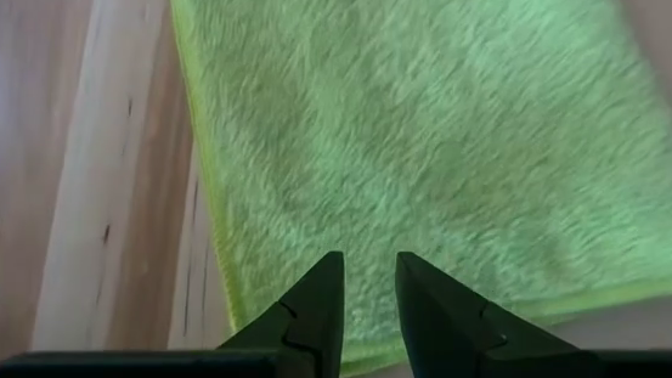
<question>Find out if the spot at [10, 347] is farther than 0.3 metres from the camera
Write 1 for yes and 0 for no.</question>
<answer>0</answer>
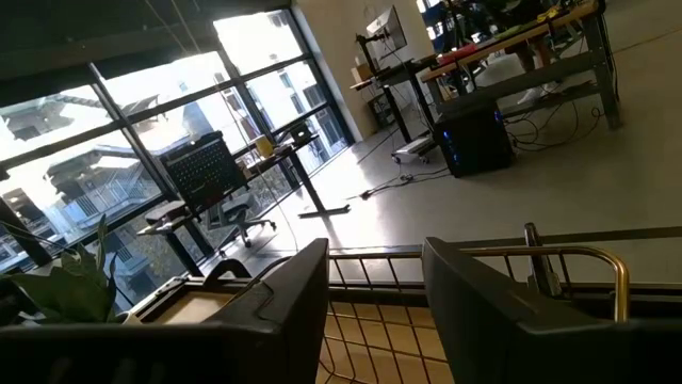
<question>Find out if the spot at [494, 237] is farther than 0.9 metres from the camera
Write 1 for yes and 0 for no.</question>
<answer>1</answer>
